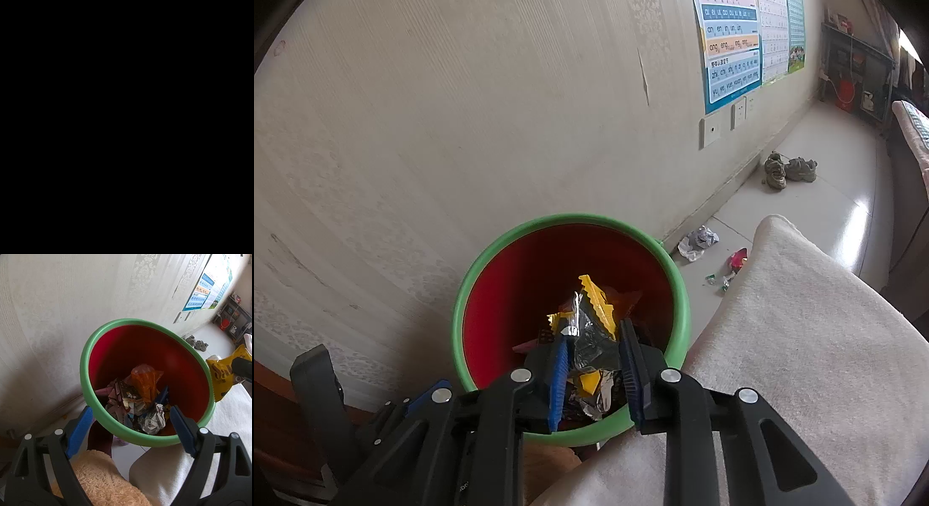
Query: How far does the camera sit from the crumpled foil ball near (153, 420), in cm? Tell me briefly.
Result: 23.1 centimeters, roughly.
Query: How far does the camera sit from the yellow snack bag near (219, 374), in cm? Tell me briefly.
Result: 10.6 centimeters, roughly.
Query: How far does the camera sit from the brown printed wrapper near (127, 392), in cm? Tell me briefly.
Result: 25.5 centimeters, roughly.
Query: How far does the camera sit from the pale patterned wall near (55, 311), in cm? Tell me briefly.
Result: 17.8 centimeters, roughly.
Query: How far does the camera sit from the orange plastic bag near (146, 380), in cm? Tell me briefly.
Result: 29.6 centimeters, roughly.
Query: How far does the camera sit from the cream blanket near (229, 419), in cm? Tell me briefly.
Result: 19.4 centimeters, roughly.
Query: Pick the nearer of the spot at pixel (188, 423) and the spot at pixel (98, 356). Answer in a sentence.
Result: It's the spot at pixel (188, 423).
